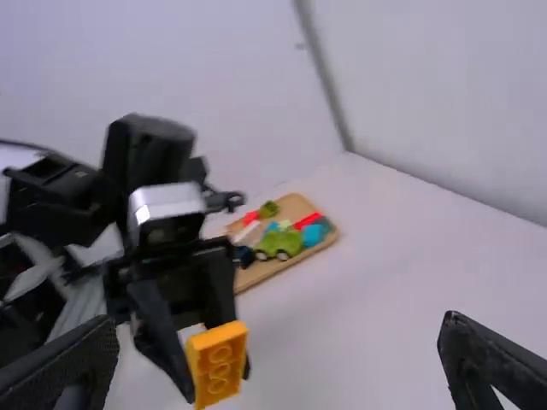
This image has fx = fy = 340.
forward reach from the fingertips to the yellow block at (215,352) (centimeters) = 6.0
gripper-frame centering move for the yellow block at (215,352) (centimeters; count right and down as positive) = [-3.3, 7.8]
